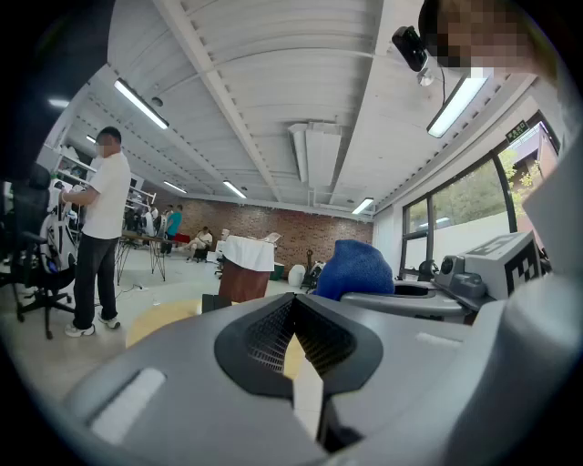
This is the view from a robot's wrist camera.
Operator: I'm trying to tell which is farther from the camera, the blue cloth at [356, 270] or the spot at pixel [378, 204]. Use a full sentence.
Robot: From the camera's viewpoint, the farther of the blue cloth at [356, 270] and the spot at pixel [378, 204] is the spot at pixel [378, 204].
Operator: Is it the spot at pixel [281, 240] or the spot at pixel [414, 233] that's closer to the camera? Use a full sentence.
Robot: Comparing the spot at pixel [281, 240] with the spot at pixel [414, 233], the nearer to the camera is the spot at pixel [414, 233].
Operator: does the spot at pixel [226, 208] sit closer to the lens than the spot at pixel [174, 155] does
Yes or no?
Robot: no
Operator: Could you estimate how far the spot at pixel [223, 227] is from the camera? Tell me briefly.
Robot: The depth of the spot at pixel [223, 227] is 16.2 feet.
